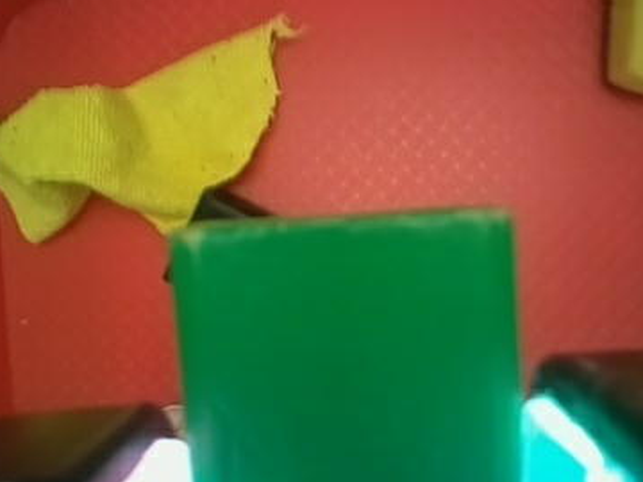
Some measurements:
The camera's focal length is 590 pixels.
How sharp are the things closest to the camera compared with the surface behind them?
The closest things are blurry, while the surface behind them is somewhat sharper.
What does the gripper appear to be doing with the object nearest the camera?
It appears to have a green block between its fingers, though the blur makes it hard to tell if it is gripped.
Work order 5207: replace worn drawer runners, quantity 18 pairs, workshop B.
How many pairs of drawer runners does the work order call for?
18 pairs
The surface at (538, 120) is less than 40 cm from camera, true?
Yes
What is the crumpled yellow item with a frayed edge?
A piece of yellow cloth
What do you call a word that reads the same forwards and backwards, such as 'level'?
A palindrome
